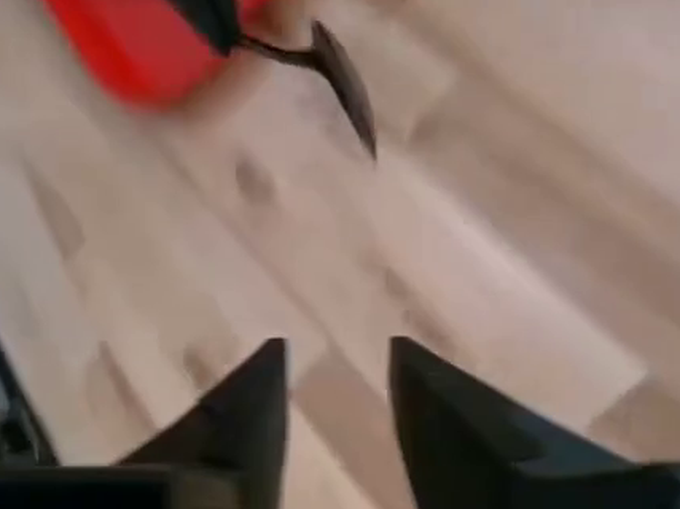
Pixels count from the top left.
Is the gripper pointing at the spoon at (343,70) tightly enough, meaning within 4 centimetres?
no

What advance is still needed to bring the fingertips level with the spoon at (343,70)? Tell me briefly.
Approximately 20.0 centimetres.

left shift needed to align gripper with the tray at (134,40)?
yes

